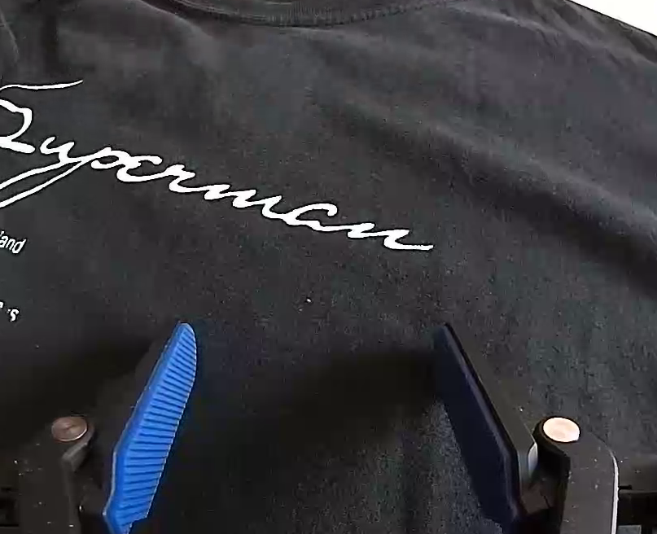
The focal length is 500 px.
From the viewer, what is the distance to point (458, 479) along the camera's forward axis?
0.109 meters

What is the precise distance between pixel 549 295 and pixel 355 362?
0.193 feet

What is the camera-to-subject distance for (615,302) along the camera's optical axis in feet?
0.436

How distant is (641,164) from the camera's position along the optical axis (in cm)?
15.8

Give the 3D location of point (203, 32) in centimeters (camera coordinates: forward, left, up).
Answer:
(18.4, 5.1, 9.3)

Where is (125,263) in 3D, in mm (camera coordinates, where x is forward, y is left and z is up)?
(133, 56, 0)

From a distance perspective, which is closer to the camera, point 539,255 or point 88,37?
point 539,255

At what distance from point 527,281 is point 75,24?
0.667 feet

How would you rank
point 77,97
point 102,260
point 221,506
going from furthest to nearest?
1. point 77,97
2. point 102,260
3. point 221,506

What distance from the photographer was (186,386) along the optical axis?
109 mm

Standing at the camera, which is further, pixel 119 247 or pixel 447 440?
pixel 119 247

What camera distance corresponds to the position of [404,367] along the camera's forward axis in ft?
0.402

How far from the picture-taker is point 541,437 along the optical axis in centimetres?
7.6

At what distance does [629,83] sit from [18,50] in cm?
26.6

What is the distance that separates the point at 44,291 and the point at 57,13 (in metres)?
0.140

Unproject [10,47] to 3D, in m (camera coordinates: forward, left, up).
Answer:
(0.162, 0.131, 0.085)

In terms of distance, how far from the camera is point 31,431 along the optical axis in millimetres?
105

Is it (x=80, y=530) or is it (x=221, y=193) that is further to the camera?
(x=221, y=193)

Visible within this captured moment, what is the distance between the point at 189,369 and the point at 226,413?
0.014 m

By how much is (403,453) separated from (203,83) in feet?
0.451

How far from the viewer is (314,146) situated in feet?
0.517

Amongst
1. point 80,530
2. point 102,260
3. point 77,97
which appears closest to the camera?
point 80,530

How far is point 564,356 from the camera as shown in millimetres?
125
